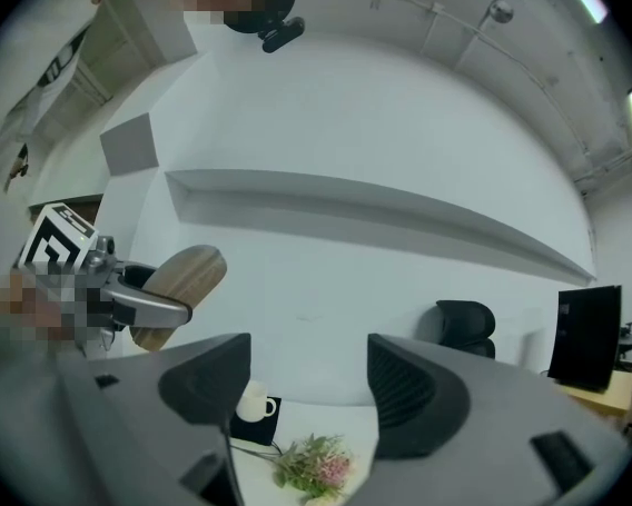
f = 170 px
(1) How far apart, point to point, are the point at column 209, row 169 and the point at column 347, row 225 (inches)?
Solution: about 20.7 inches
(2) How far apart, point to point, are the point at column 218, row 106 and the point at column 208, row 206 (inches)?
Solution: about 17.9 inches
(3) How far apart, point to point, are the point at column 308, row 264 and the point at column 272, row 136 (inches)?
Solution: about 18.4 inches
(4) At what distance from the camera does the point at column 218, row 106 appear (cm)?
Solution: about 51.8 centimetres
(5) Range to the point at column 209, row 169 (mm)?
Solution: about 459 millimetres
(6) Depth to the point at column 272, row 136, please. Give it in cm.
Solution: about 49.4 centimetres
